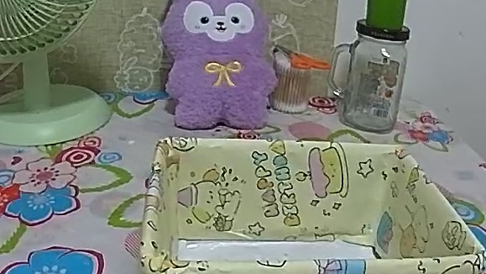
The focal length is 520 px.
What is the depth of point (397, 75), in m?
0.643
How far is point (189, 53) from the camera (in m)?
0.646
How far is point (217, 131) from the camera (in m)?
0.652
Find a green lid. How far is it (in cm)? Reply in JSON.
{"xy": [385, 11], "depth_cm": 61.1}
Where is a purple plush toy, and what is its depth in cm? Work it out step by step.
Location: (222, 79)
Opposite edges: (171, 54), (268, 47)
Size in pixels = √((268 − 171)² + (54 − 47)²) = 97 px
Physical size ≈ 12.7 cm
Distance from the camera = focal length × physical size ÷ size in pixels = 520 × 12.7 ÷ 97 = 68.1 cm
